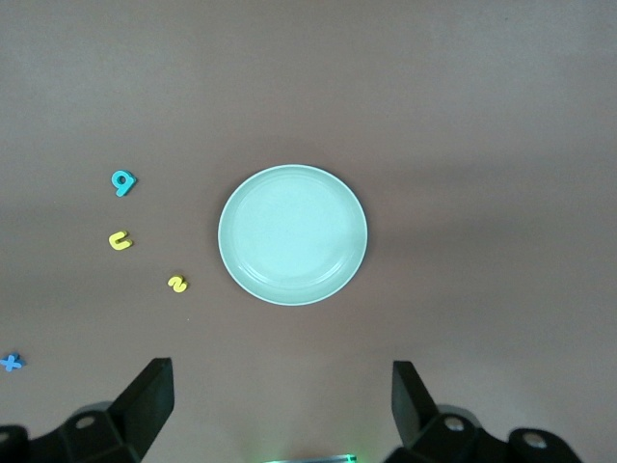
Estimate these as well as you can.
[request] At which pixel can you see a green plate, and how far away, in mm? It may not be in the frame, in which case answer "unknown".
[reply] (293, 234), 519mm
